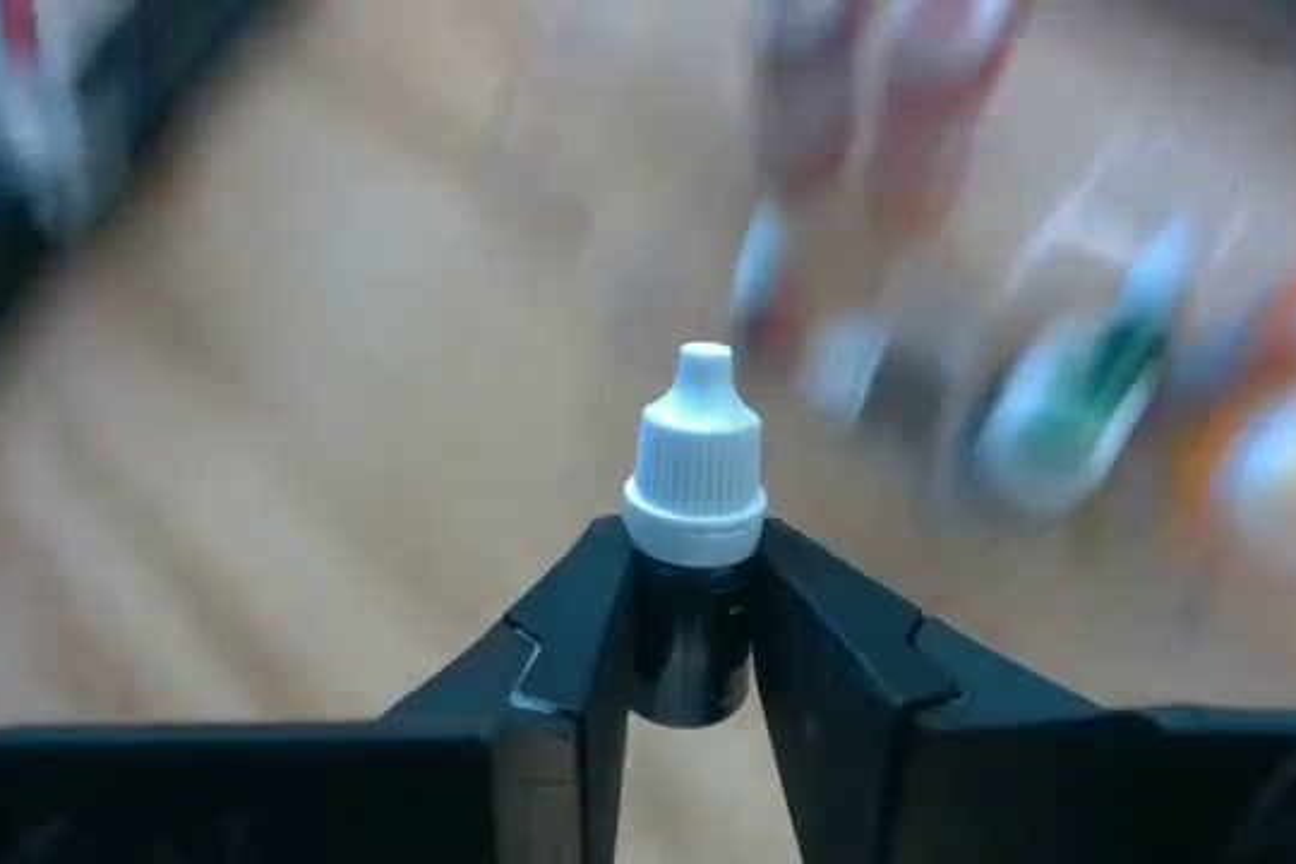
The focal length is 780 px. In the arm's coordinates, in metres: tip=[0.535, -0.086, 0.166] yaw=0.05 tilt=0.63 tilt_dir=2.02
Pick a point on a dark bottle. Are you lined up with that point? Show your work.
Dark bottle: at (692, 543)
Going straight down, the gripper lands at: (707, 564)
Error right in the picture ~ 0.002 m
Error up in the picture ~ 0.002 m
Picture right, in the arm's axes = (cos(yaw), sin(yaw)) = (cos(0.05), sin(0.05)) = (0.999, 0.050)
Picture up, in the arm's axes = (-sin(yaw), cos(yaw)) = (-0.050, 0.999)
Move = error right * picture right + error up * picture up = 0.002 * (0.999, 0.050) + 0.002 * (-0.050, 0.999) = (0.002, 0.002) m
Goal = tip + move = (0.535, -0.086) + (0.002, 0.002) = (0.537, -0.084) m
Distance to move = sqrt(0.002**2 + 0.002**2) = 0.003 m
Lined up (within 0.02 m)? 0.003 < 0.02, so yes
